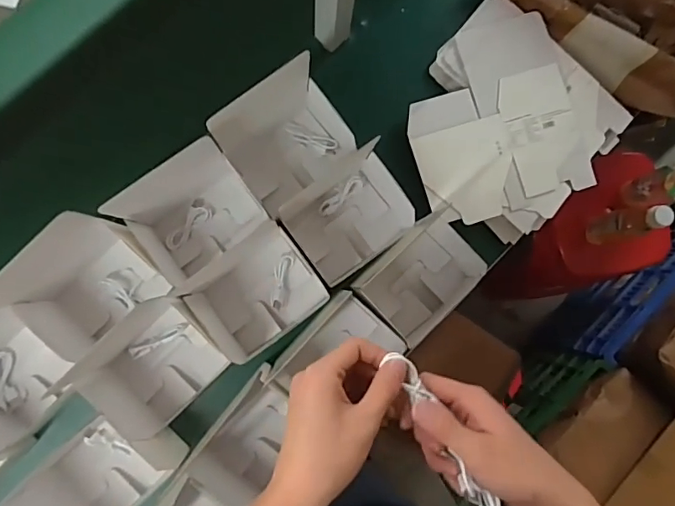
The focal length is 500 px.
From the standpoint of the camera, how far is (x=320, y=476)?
0.364m

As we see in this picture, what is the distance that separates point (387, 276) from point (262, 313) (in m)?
0.187

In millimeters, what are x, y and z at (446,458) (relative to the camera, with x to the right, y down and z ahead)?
(97, 182, 436)

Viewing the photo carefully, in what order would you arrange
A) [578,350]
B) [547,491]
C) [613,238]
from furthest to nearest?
[578,350], [613,238], [547,491]

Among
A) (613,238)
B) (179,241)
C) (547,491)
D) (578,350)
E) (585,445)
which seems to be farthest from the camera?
(578,350)

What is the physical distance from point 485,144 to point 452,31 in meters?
0.185

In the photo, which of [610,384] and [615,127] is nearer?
[615,127]

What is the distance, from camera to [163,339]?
27.46 inches

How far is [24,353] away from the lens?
2.297 ft

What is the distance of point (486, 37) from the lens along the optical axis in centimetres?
73.9

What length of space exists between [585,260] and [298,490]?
0.934 m

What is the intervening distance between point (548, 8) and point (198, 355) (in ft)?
2.393

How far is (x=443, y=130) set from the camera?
71.9 centimetres

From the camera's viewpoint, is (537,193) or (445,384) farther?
(537,193)

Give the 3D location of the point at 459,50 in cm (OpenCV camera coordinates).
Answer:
(18.4, -30.4, 73.7)

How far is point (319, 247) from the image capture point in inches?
28.53

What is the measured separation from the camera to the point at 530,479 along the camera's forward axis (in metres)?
0.388

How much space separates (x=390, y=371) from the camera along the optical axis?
1.334ft

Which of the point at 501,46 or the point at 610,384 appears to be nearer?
the point at 501,46

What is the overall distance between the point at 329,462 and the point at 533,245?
92.4 cm

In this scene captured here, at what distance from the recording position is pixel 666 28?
0.762 meters

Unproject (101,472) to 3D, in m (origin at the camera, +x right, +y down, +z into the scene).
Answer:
(-0.321, 0.298, 0.686)

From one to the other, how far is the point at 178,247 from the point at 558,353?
1030mm
